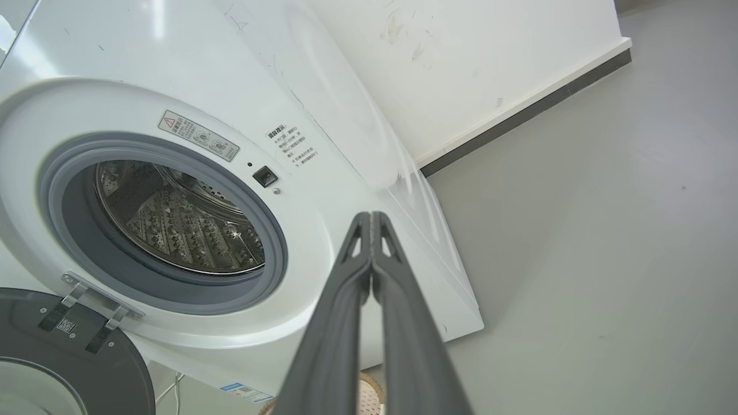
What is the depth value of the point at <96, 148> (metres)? 0.317 metres
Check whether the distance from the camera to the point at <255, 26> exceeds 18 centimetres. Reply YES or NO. YES
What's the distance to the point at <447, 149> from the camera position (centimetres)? 96.0 centimetres
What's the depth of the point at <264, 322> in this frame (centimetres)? 52.8 centimetres
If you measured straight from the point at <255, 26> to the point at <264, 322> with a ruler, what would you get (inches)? 18.7 inches
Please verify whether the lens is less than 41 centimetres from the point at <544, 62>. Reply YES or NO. NO
